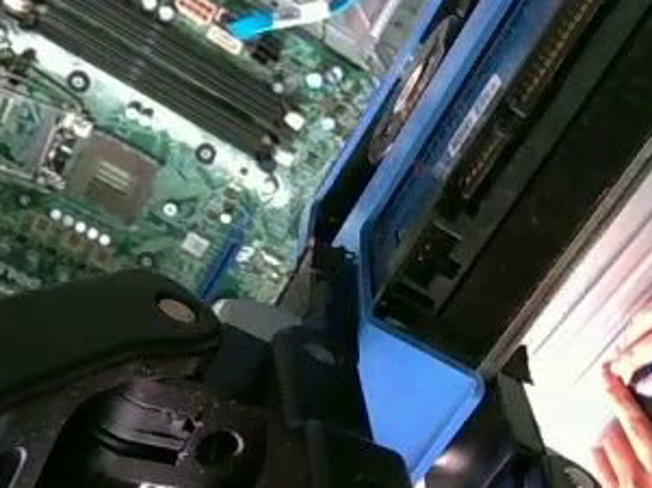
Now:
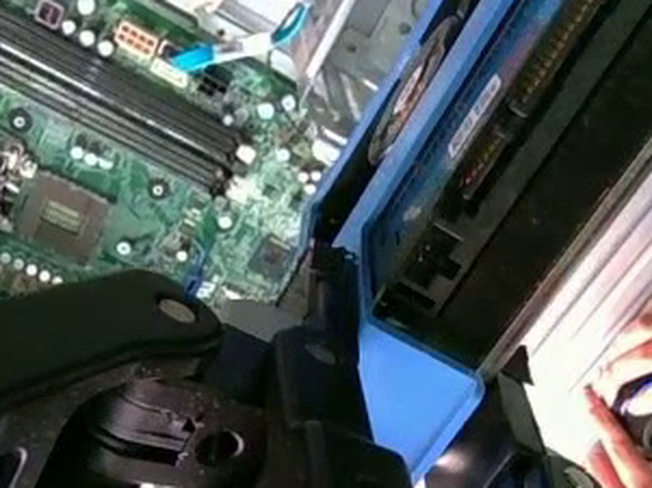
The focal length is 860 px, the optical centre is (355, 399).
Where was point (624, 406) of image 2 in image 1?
[640, 387]
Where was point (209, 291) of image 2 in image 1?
[247, 256]
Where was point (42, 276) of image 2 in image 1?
[90, 233]
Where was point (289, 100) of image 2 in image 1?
[336, 72]
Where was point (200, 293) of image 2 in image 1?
[237, 259]
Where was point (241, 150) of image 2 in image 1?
[289, 117]
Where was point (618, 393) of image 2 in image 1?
[634, 375]
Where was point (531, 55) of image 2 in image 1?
moved
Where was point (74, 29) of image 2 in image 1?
out of view
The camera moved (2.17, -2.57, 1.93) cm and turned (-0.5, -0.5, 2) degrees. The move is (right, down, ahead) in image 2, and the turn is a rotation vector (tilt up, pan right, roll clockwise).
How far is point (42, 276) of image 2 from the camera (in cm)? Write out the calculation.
Same point in image 1: (90, 233)
Lens distortion: small
Corrected for the turn = (90, 233) rotated by (0.5, 0.5, -2) degrees = (92, 235)
Shift in x = 92 − 42 = 50 px
Pixels from centre = 92 − 355 = -263 px
Depth = (focal length × move right − pixels from centre × move ahead) ÷ shift = (860 × 2.17 − (-263) × 1.93) ÷ 50 = (1866.2 − (-507.59)) ÷ 50 = 2373.79 ÷ 50 = 47.5 cm
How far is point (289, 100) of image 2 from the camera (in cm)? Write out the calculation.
Same point in image 1: (336, 72)
Lens distortion: small
Corrected for the turn = (336, 72) rotated by (0.5, 0.5, -2) degrees = (332, 64)
Shift in x = 332 − 289 = 43 px
Pixels from centre = 332 − 355 = -23 px
Depth = (focal length × move right − pixels from centre × move ahead) ÷ shift = (860 × 2.17 − (-23) × 1.93) ÷ 43 = (1866.2 − (-44.39)) ÷ 43 = 1910.59 ÷ 43 = 44.4 cm
